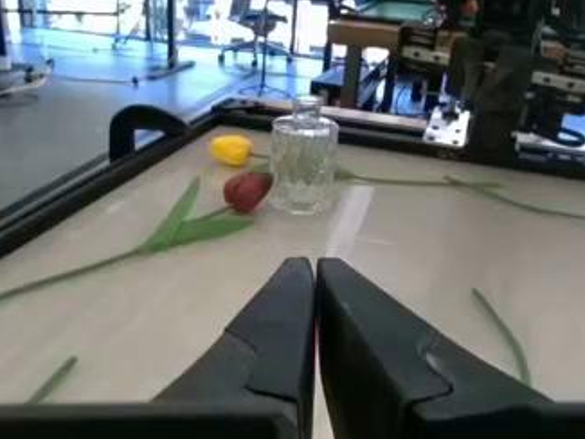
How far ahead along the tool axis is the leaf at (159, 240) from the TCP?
about 13.8 inches
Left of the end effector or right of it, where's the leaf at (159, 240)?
left
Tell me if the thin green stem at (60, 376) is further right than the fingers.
no
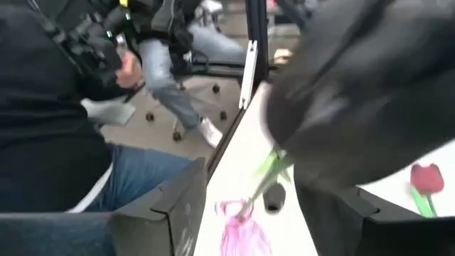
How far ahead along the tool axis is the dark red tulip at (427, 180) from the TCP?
about 7.1 inches
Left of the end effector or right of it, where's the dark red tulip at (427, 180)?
right
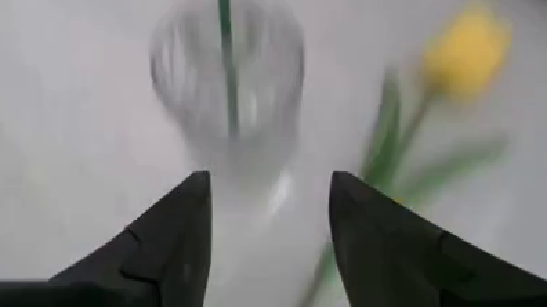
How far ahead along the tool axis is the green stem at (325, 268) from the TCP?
about 3.6 inches
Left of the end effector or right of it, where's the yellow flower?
right
